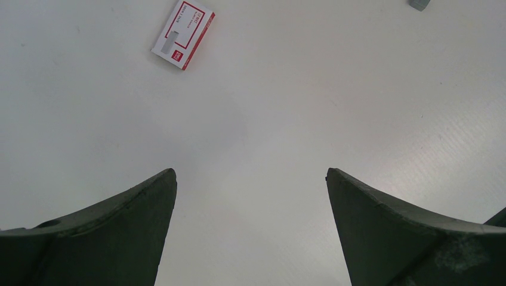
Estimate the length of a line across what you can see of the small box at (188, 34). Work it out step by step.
Physical span ≈ 4.0 cm
Edge pixels: (167, 23), (200, 41)
Apparent span = sqrt((200 - 167)^2 + (41 - 23)^2) = 38 px
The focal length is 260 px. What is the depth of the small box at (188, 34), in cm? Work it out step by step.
Distance = focal length * physical span / apparent span = 260 * 4.0 / 38 = 27.4 cm
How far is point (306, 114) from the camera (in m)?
0.27
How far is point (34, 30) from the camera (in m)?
0.30
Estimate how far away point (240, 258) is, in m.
0.28
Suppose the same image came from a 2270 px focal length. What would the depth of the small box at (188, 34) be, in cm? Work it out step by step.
Distance = focal length * physical span / apparent span = 2270 * 4.0 / 38 = 238.9 cm
